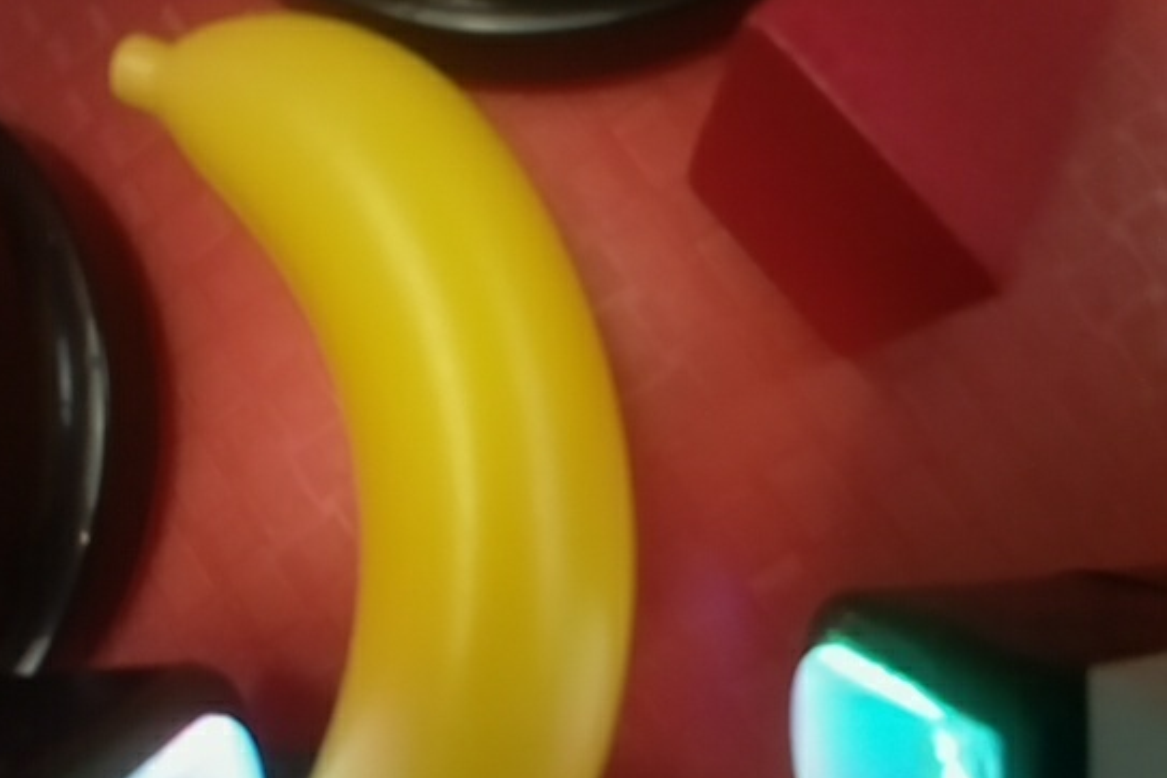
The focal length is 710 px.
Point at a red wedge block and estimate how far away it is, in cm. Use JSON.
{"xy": [856, 188], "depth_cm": 5.3}
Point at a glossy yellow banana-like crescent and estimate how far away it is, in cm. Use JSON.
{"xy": [460, 467], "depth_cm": 5.5}
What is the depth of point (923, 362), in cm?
7.6
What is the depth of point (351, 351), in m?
0.060
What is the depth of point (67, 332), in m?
0.070
